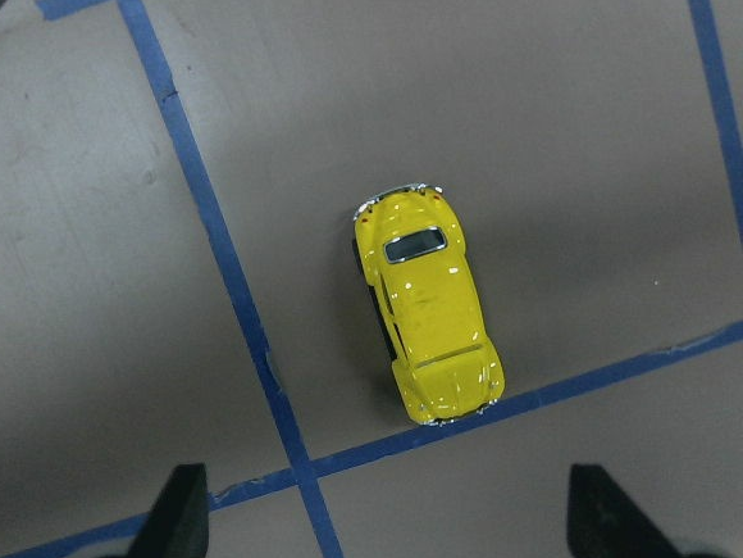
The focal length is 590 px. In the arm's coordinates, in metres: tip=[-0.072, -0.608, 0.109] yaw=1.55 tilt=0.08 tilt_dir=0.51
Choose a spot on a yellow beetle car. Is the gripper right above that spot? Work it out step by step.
Yellow beetle car: at (408, 245)
Where the gripper would land: (352, 346)
Error right in the image ≈ 0.022 m
Error up in the image ≈ 0.050 m
Image right, in the arm's axes = (cos(yaw), sin(yaw)) = (cos(1.55), sin(1.55)) = (0.021, 1.000)
Image up, in the arm's axes = (-sin(yaw), cos(yaw)) = (-1.000, 0.021)
Move = error right × image right + error up × image up = 0.022 × (0.021, 1.000) + 0.050 × (-1.000, 0.021) = (-0.050, 0.023) m
Goal = tip + move = (-0.072, -0.608) + (-0.050, 0.023) = (-0.122, -0.585) m
Distance to move = √((-0.050)² + 0.023²) = 0.055 m
Lined up (within 0.02 m)? 0.055 ≥ 0.02, so no
